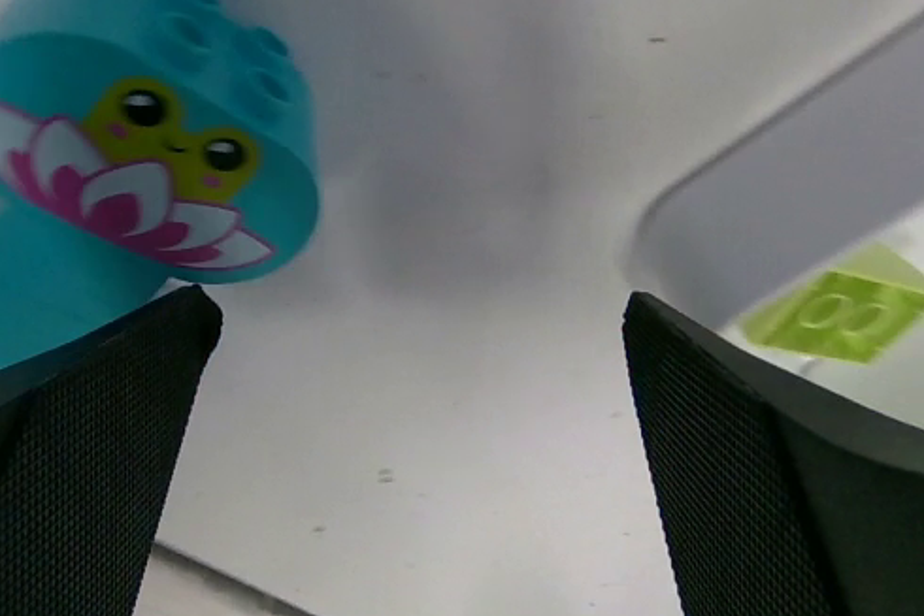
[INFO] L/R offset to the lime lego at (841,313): 11 centimeters right
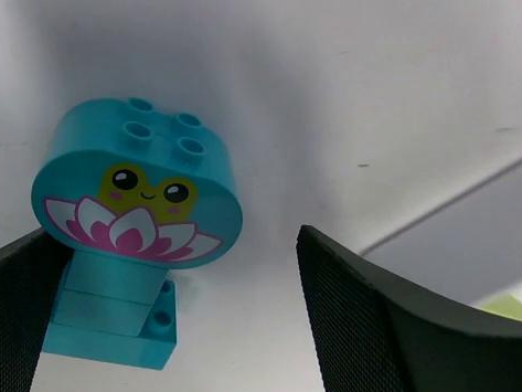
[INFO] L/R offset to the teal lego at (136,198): 1 centimeter left
